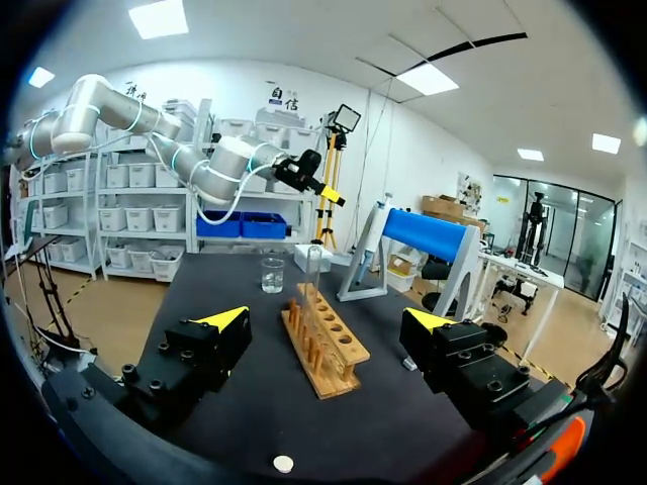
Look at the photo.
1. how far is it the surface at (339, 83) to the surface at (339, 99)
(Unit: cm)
roughly 26.6 cm
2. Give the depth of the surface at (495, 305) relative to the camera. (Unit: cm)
Approximately 201.7 cm.
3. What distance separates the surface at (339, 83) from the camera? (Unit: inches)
It's roughly 93.0 in from the lens.
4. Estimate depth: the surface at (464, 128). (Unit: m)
Roughly 3.033 m.
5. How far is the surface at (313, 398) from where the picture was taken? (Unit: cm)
Roughly 24.9 cm.
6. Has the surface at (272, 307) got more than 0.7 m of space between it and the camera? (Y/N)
N
